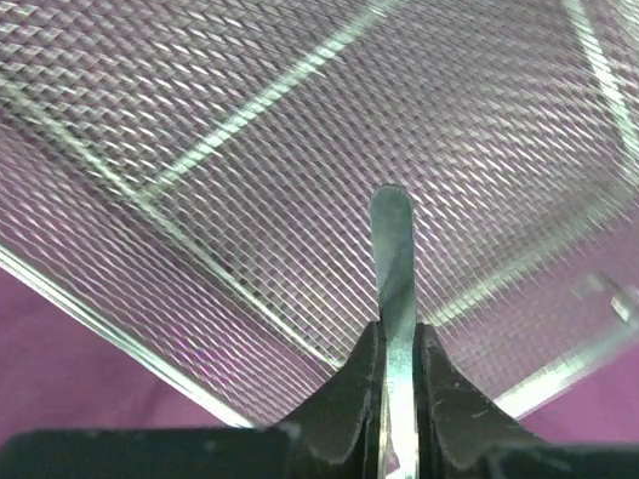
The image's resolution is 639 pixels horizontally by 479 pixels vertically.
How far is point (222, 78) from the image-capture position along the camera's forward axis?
0.234 meters

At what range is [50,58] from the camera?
0.229 m

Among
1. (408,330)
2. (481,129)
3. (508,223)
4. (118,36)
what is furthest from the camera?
(508,223)

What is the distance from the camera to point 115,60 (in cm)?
23.0

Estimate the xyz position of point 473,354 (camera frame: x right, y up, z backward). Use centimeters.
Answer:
(8.4, -6.3, -27.5)

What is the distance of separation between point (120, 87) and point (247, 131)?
53mm

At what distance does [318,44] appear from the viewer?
8.99 inches

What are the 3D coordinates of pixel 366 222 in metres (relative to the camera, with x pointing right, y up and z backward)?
(0.025, 0.009, -0.270)

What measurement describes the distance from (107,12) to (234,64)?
0.050m

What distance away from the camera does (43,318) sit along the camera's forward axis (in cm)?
28.8

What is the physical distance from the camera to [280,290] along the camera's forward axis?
288mm

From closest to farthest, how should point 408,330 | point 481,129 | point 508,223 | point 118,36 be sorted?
point 408,330, point 118,36, point 481,129, point 508,223

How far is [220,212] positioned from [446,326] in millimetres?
143

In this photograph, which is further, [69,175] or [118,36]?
[69,175]

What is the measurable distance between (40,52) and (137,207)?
7.3cm

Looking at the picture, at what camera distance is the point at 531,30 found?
22.7 centimetres

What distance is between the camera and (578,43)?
23.0 cm

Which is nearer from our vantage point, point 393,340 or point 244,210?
point 393,340

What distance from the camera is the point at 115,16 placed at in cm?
22.2

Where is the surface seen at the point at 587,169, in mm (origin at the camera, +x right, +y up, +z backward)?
(142, 38, -261)

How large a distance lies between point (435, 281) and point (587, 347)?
89mm

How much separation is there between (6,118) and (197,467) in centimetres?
24.7

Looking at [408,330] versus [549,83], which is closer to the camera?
[408,330]
